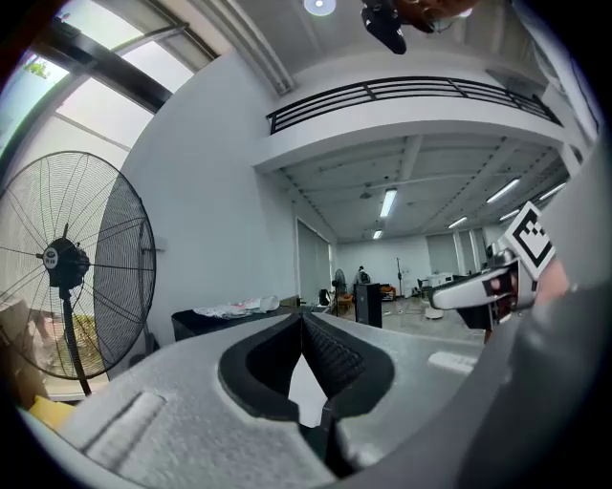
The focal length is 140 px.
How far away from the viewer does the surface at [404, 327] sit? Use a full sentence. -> Relative to the camera, the surface at [404, 327] sits at a depth of 252 centimeters.
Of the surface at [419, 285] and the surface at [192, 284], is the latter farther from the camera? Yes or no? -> No.
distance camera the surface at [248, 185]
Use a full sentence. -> Along the camera's viewing axis, the surface at [248, 185] is 155 centimeters out.
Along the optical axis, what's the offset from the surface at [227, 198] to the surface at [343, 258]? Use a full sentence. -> From the camera, the surface at [343, 258] is more distant than the surface at [227, 198] by 423 centimeters.
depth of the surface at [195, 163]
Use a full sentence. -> The estimated depth of the surface at [195, 163] from the camera is 94 centimeters.
